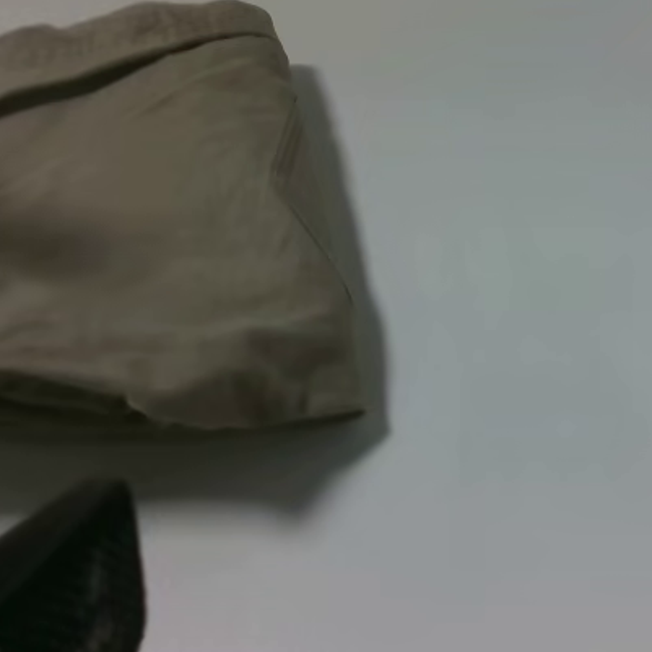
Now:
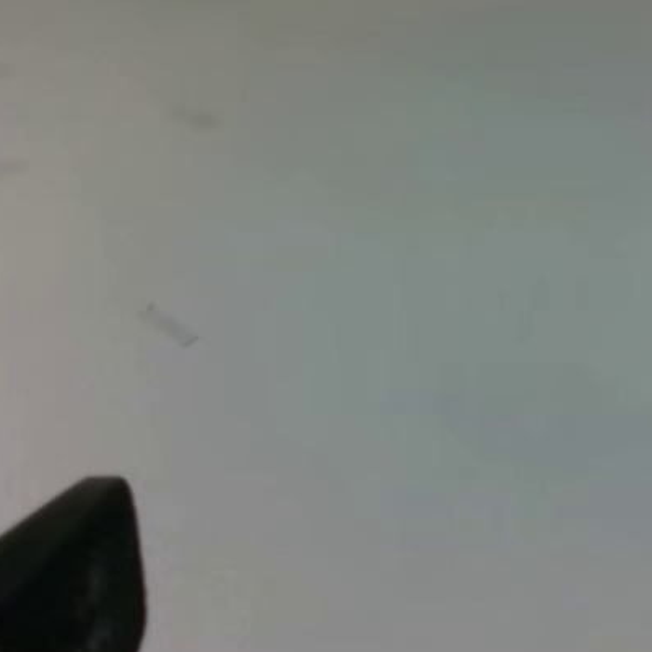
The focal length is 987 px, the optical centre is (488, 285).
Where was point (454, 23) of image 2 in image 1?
[489, 22]
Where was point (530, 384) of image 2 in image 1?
[568, 383]
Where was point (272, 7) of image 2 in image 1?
[308, 8]
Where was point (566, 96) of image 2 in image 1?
[602, 94]
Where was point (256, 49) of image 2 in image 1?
[292, 51]
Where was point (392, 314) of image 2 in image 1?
[429, 313]
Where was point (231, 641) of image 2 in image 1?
[273, 638]
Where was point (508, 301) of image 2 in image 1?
[544, 300]
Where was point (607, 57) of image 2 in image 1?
[643, 54]
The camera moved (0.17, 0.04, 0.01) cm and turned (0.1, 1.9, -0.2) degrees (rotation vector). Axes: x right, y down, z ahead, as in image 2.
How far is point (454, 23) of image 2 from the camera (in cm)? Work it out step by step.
In image 1: (489, 22)
Lens distortion: small
Corrected for the turn = (489, 22) rotated by (-0.1, -1.9, 0.2) degrees = (457, 24)
Shift in x = 457 - 454 = 3 px, too small to triangulate
Estimated depth: about 63.1 cm
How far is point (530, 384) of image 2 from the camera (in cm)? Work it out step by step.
In image 1: (568, 383)
Lens distortion: small
Corrected for the turn = (568, 383) rotated by (-0.1, -1.9, 0.2) degrees = (535, 385)
Shift in x = 535 - 530 = 5 px, too small to triangulate
Estimated depth: about 45.4 cm
